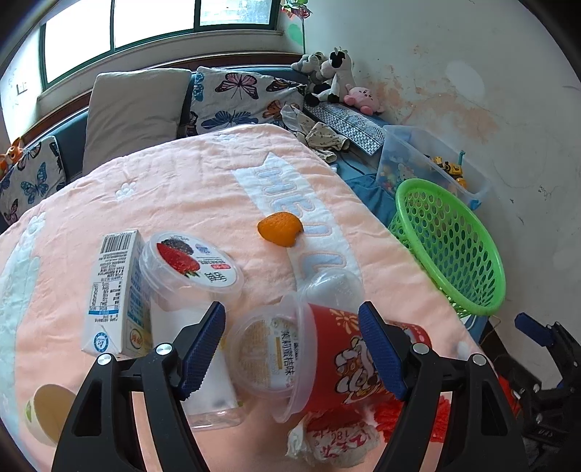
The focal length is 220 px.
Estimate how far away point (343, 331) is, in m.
0.118
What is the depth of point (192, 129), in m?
0.857
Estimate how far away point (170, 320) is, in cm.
13.8
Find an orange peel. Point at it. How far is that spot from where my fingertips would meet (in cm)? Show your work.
Where the fingertips would meet: pixel (289, 305), depth ~ 13.1 cm
Orange peel: pixel (279, 228), depth ~ 22.7 cm
Ahead = object depth - fingertip depth = 22.7 - 13.1 = 9.6 cm
Right of the fingertips ~ -1.0 cm
Down from the fingertips ~ -5.3 cm
Distance = sqrt(ahead**2 + right**2 + down**2) = sqrt(9.6**2 + (-1.0)**2 + (-5.3)**2) = 11.0 cm
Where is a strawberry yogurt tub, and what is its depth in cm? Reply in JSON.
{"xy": [189, 268], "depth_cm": 14.9}
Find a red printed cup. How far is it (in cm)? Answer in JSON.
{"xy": [341, 359], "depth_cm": 10.7}
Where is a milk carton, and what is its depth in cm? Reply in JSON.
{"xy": [116, 294], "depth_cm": 12.0}
